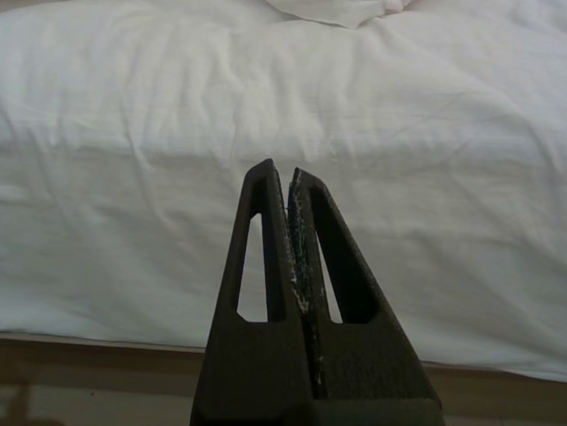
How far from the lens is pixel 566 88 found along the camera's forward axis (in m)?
0.328

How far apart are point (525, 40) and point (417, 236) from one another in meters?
0.177

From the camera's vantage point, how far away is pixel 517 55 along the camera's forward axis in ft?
1.141

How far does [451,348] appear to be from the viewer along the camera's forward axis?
0.411 m

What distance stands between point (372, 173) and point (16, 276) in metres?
0.326

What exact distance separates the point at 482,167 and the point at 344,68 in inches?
4.63

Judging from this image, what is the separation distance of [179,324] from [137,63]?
0.745 feet

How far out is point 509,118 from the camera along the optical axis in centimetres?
31.2

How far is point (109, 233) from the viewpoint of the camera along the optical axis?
359mm

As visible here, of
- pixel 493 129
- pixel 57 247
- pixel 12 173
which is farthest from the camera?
pixel 57 247

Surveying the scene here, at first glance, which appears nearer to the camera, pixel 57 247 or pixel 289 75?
pixel 289 75

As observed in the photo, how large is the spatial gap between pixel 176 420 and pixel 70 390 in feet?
0.570

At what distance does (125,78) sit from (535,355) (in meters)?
0.409

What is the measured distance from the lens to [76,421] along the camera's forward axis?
678mm

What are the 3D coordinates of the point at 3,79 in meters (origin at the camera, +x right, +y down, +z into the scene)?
(-0.213, -0.102, 0.331)

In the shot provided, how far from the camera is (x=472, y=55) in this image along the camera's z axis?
0.343 metres

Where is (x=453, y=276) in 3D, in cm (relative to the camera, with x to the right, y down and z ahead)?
(13.0, 4.8, 35.9)

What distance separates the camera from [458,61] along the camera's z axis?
337 millimetres

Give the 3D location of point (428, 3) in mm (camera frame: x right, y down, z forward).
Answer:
(132, -191, 421)

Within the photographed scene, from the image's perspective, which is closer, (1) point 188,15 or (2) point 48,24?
(2) point 48,24

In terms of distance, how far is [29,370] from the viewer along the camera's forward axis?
713 mm

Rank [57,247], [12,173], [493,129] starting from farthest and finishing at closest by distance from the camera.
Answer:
1. [57,247]
2. [12,173]
3. [493,129]

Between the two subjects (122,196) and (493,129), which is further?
(122,196)
